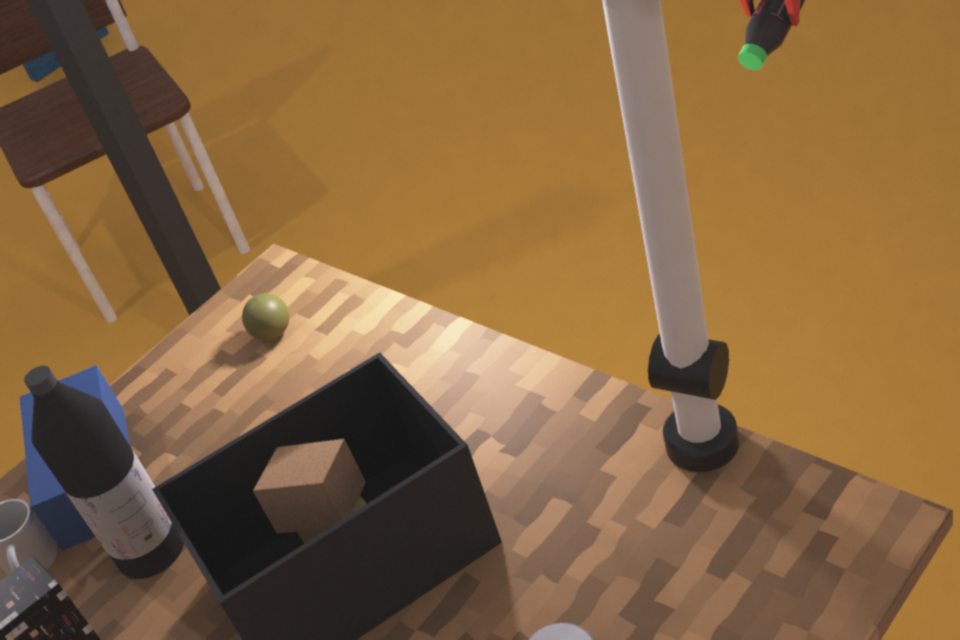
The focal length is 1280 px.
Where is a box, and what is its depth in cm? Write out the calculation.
Position in the image: (309, 486)
Edges: (254, 493), (364, 480)
Apparent span = sqrt((364 - 254)^2 + (493 - 480)^2) = 111 px
Real span ≈ 12.4 cm
Distance = focal length * real span / apparent span = 1280 * 12.4 / 111 = 143.0 cm
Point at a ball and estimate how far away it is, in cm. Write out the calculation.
Position in the image: (265, 316)
Edges: (242, 317), (289, 317)
Apparent span = 289 - 242 = 47 px
Real span ≈ 6.5 cm
Distance = focal length * real span / apparent span = 1280 * 6.5 / 47 = 177.0 cm
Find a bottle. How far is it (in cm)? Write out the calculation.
Position in the image: (765, 32)
Edges: (748, 25), (781, 43)
Apparent span = sqrt((781 - 748)^2 + (43 - 25)^2) = 38 px
Real span ≈ 4.3 cm
Distance = focal length * real span / apparent span = 1280 * 4.3 / 38 = 144.8 cm
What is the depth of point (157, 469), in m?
1.688
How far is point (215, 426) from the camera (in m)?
1.723
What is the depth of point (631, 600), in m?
1.369
